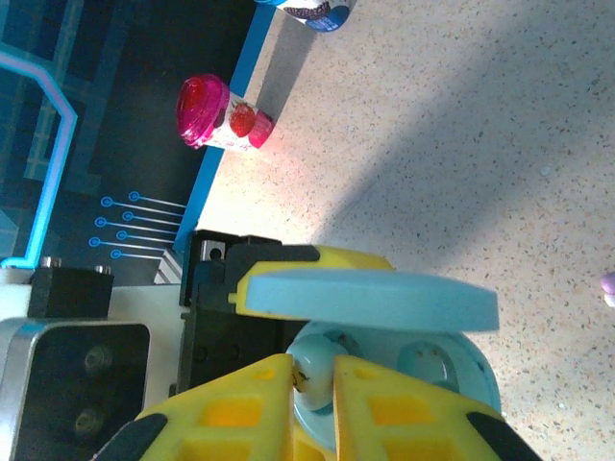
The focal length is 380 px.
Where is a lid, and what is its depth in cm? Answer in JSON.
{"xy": [370, 301], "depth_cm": 6.9}
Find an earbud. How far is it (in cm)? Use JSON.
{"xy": [311, 380], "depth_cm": 9.1}
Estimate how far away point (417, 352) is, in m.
0.10
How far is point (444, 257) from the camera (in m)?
0.34
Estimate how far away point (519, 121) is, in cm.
31.2
